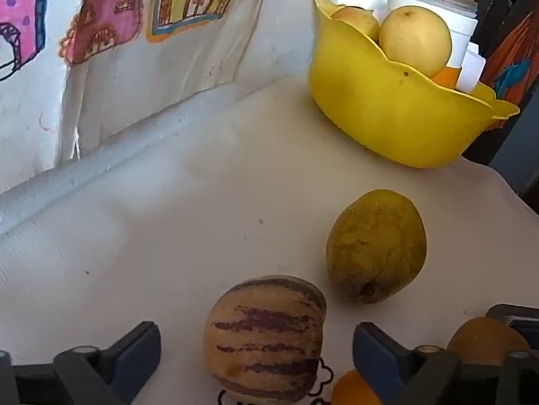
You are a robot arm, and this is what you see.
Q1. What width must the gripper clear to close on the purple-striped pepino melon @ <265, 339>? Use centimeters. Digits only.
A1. 4.2

